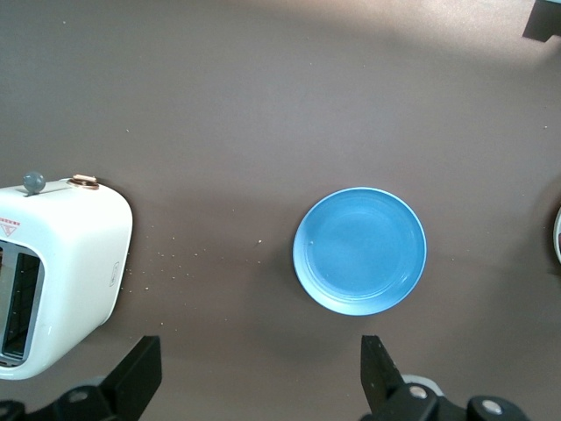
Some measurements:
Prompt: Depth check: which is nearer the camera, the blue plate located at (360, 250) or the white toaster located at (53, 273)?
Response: The white toaster is closer to the camera.

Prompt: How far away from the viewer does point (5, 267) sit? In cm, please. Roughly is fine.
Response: The depth is 37 cm.

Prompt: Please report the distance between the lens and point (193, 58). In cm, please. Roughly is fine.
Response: Somewhere near 49 cm.

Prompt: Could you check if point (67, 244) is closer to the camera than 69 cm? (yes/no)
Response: yes

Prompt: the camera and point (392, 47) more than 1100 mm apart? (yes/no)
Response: no

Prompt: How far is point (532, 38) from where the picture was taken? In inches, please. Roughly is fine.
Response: Around 19 in.

